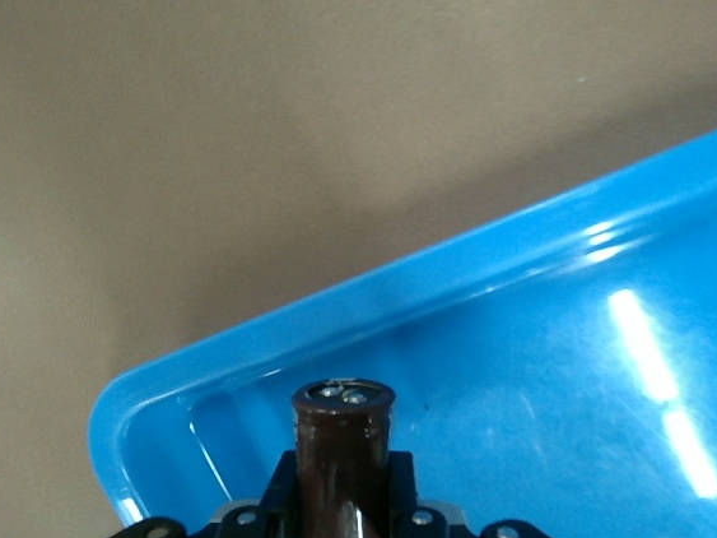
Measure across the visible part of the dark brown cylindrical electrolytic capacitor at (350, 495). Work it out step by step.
Physical size ≈ 2.3 cm
Edge pixels: (301, 495), (387, 495)
Size in the image = 387 - 301 = 86 px
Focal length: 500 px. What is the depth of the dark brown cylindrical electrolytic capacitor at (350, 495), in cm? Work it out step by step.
Depth = focal length * physical size / size in the image = 500 * 2.3 / 86 = 13.4 cm
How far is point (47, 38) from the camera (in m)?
0.170
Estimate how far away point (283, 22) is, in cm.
15.5
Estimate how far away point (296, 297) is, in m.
0.179
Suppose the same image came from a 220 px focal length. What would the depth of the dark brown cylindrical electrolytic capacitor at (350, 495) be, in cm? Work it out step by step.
Depth = focal length * physical size / size in the image = 220 * 2.3 / 86 = 5.9 cm
